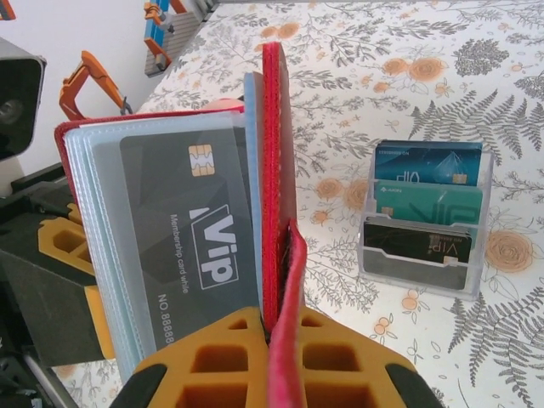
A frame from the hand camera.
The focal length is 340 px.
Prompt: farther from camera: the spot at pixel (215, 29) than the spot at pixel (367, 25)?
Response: Yes

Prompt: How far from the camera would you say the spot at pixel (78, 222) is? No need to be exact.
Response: 0.14 meters

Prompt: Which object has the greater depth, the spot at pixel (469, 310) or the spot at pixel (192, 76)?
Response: The spot at pixel (192, 76)

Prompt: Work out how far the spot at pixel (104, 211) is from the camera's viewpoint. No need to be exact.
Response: 0.11 meters

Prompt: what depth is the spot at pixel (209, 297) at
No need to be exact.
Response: 0.12 meters

